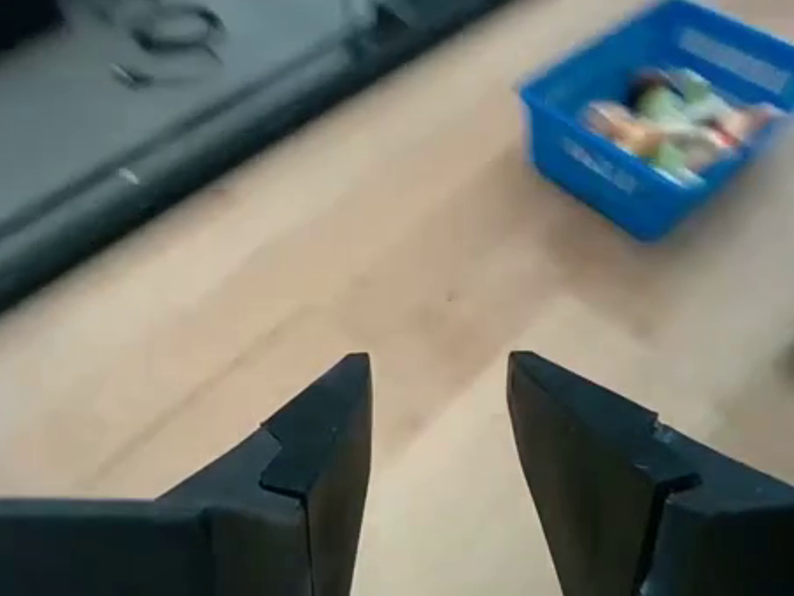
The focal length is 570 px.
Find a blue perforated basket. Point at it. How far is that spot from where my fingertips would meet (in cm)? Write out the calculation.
Where the fingertips would meet: pixel (435, 385), depth ~ 11.0 cm
Blue perforated basket: pixel (680, 35), depth ~ 37.4 cm
Ahead = object depth - fingertip depth = 37.4 - 11.0 = 26.4 cm
Right of the fingertips ~ 18.7 cm
Down from the fingertips ~ -18.5 cm
Total distance = sqrt(ahead**2 + right**2 + down**2) = sqrt(26.4**2 + 18.7**2 + (-18.5)**2) = 37.3 cm
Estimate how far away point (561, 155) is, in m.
0.330
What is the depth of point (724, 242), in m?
0.324
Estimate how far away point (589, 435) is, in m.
0.072
